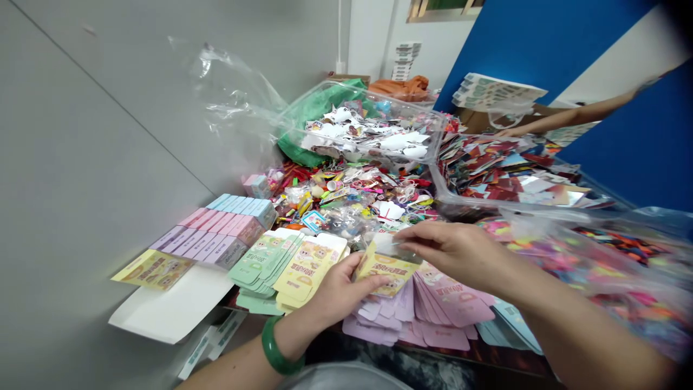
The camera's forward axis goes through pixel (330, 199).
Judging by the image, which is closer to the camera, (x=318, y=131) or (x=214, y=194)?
(x=214, y=194)

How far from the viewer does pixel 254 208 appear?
0.394 metres

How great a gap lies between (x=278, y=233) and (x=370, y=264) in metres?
0.229

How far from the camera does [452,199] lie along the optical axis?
379mm

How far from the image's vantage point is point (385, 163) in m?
0.499

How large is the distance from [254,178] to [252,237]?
0.789 ft

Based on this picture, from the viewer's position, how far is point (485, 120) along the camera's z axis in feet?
2.727

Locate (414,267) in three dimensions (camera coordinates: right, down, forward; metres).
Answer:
(0.111, 0.119, 0.224)

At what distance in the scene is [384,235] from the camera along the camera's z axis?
0.233m

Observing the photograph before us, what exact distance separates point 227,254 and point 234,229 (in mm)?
63

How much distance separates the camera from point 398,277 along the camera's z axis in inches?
9.19

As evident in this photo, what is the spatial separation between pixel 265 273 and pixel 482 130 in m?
1.236

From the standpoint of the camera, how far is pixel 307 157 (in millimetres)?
625

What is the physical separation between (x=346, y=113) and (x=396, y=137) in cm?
22.7

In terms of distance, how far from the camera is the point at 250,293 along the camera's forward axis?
0.320m

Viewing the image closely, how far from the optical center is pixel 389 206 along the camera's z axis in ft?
1.437

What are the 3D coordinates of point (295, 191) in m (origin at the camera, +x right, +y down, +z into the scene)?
(-0.107, -0.033, 0.520)

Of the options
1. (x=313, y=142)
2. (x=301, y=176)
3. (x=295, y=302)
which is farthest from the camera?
(x=301, y=176)

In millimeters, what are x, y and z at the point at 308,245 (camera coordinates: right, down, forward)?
(-46, 123, 341)

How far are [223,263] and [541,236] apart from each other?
0.544 meters

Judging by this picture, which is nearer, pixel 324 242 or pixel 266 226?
pixel 324 242

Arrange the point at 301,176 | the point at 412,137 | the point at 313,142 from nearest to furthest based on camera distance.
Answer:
the point at 412,137, the point at 313,142, the point at 301,176

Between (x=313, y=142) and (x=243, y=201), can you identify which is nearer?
(x=243, y=201)
